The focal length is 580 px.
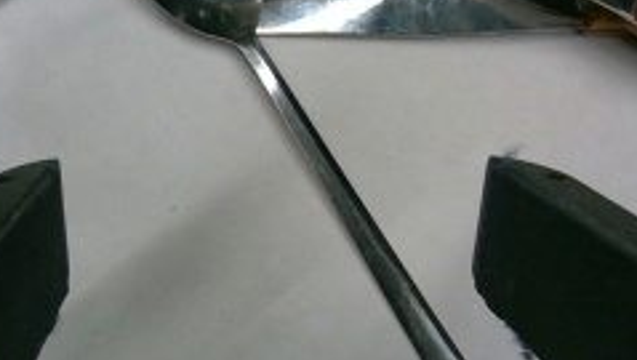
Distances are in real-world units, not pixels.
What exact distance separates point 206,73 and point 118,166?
1.34 inches

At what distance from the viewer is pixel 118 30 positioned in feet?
0.48

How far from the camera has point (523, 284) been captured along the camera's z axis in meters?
0.09

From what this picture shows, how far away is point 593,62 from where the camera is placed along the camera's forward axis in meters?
0.18

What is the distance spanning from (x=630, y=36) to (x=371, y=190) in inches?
3.66

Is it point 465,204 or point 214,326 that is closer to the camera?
point 214,326

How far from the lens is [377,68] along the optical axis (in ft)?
0.53

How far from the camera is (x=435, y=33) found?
0.540 feet

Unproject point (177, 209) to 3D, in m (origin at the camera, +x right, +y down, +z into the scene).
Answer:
(-0.035, 0.007, 0.140)

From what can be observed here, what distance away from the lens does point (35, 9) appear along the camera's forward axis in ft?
0.47

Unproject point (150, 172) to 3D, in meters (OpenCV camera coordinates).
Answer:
(-0.042, -0.002, 0.141)

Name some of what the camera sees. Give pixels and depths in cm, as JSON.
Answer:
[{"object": "spoon", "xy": [342, 201], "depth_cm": 15.0}]

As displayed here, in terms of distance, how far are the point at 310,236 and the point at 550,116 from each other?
2.99 inches

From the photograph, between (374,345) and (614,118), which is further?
(614,118)

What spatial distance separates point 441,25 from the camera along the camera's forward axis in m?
0.17

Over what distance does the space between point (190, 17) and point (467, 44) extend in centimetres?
7.8

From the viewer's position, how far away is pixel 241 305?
138mm

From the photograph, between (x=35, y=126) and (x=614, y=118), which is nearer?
(x=35, y=126)
